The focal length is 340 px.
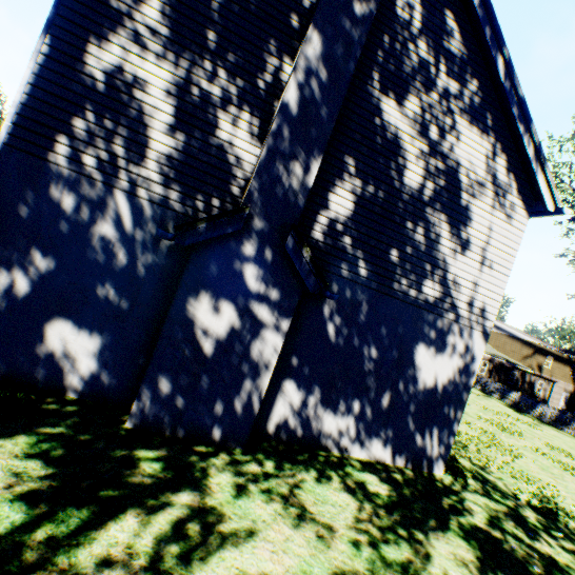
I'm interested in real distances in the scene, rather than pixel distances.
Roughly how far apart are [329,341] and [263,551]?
369 cm

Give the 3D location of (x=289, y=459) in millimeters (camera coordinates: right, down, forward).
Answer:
(45, 3140, 6288)

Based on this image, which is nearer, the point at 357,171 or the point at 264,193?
the point at 264,193

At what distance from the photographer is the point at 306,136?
579 cm

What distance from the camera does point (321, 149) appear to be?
5.89m

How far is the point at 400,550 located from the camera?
4.88 meters

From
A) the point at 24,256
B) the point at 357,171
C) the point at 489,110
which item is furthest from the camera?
the point at 489,110

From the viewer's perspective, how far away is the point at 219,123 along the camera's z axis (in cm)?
597

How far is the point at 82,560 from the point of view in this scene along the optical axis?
3232 millimetres

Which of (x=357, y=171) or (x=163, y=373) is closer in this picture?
(x=163, y=373)

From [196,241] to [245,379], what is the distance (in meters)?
2.51

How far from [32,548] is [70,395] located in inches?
118

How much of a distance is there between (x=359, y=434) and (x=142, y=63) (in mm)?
8167

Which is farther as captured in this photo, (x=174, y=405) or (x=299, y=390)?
(x=299, y=390)

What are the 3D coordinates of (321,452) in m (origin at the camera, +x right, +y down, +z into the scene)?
(0.72, 3.38, 7.04)

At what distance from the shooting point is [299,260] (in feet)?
19.3

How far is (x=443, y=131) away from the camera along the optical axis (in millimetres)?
7160

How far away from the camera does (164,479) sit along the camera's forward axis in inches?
183

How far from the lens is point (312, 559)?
4.16 metres

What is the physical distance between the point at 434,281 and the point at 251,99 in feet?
17.6

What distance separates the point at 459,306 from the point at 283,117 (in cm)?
568

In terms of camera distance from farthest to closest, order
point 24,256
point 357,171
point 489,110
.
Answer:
1. point 489,110
2. point 357,171
3. point 24,256

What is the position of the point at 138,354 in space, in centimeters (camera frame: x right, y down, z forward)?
(-259, 116, 604)
